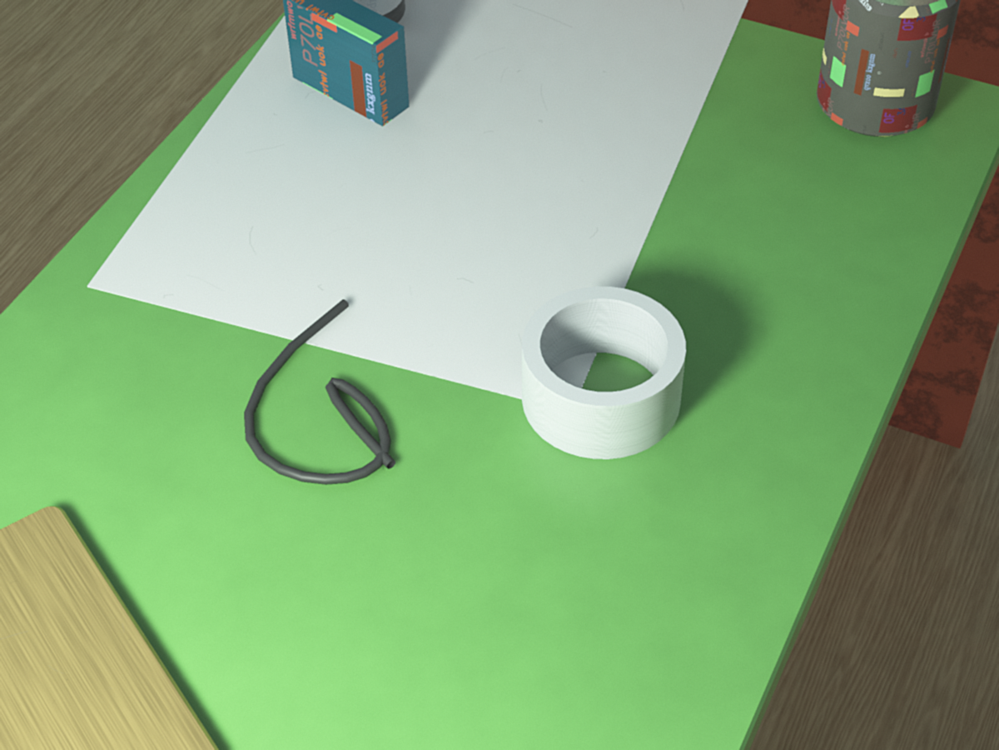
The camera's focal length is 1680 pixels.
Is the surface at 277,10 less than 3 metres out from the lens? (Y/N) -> Y
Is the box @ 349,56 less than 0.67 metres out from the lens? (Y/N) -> N
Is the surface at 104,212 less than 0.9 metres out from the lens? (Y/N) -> N
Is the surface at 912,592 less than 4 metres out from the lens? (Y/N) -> Y
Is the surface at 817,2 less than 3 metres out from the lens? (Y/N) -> Y
